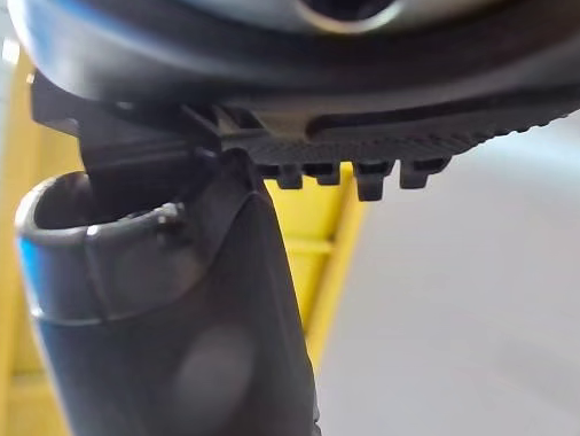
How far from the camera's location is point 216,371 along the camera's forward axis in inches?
2.45

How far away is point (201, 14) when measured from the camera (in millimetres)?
47

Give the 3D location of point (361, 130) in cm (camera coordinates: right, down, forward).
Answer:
(1.4, -1.8, 6.9)

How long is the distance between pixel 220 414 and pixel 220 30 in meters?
0.063

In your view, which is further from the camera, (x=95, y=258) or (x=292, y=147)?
(x=292, y=147)

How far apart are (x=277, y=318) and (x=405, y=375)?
0.597 meters

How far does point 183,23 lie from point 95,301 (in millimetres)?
43

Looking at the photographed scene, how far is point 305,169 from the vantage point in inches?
4.32

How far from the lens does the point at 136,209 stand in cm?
6.6

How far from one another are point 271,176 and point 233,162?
0.155 feet

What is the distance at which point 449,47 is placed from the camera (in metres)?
0.048

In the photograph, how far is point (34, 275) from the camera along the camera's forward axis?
2.26 inches

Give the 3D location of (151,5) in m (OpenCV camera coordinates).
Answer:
(-0.018, -0.028, 0.046)

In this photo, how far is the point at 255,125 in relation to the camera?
0.067m

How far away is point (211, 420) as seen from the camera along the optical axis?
0.064 metres

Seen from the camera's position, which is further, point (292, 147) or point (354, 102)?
point (292, 147)

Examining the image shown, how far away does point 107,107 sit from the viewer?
0.062m

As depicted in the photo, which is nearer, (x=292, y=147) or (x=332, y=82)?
(x=332, y=82)

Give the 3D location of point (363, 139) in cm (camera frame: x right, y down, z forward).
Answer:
(1.6, -1.7, 7.3)

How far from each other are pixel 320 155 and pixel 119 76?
46 millimetres
